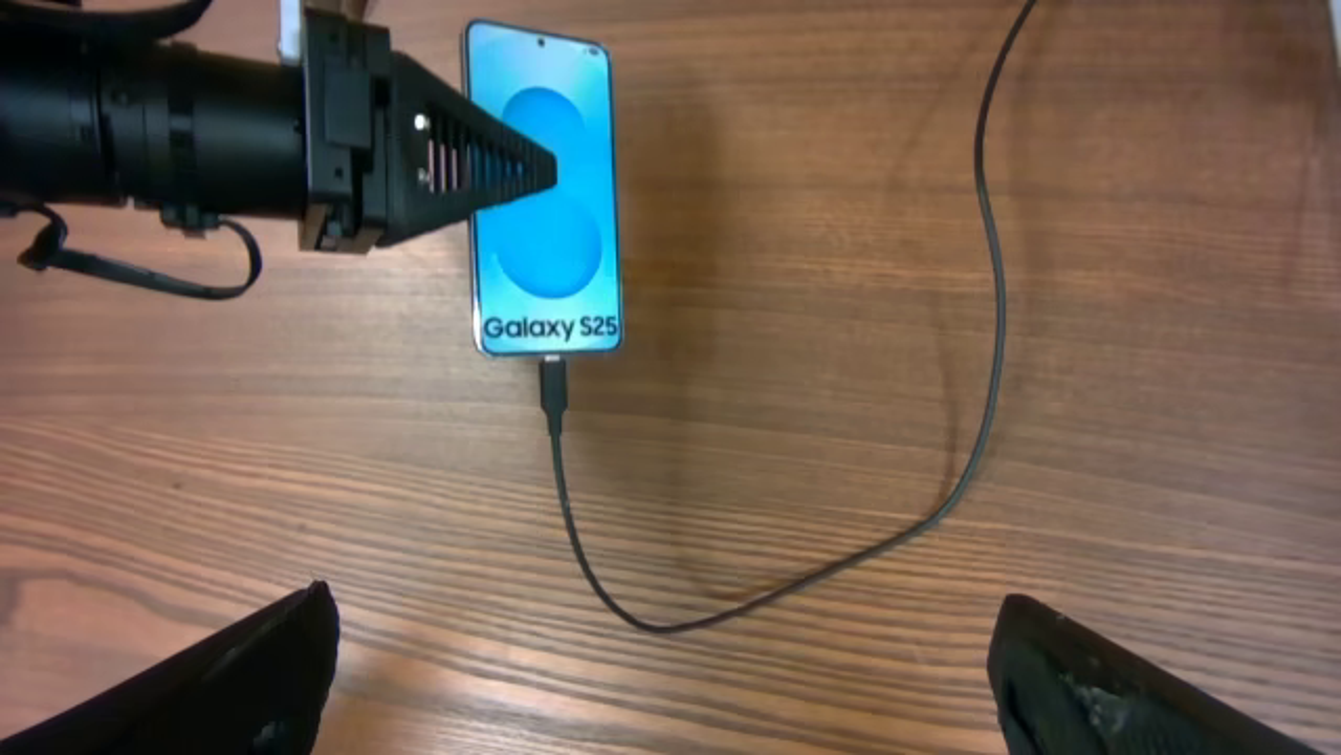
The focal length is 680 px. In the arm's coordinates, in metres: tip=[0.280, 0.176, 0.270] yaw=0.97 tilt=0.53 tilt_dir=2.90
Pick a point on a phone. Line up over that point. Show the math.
Phone: at (537, 72)
Where the gripper would land: (769, 474)
Error right in the image ≈ -0.097 m
Error up in the image ≈ 0.184 m
Image right, in the arm's axes = (cos(yaw), sin(yaw)) = (cos(0.97), sin(0.97)) = (0.565, 0.825)
Image up, in the arm's axes = (-sin(yaw), cos(yaw)) = (-0.825, 0.565)
Move = error right × image right + error up × image up = -0.097 × (0.565, 0.825) + 0.184 × (-0.825, 0.565) = (-0.207, 0.024) m
Goal = tip + move = (0.280, 0.176) + (-0.207, 0.024) = (0.073, 0.200) m
Distance to move = √((-0.207)² + 0.024²) = 0.208 m
Lined up before the move (within 0.02 m)? 0.208 ≥ 0.02, so no
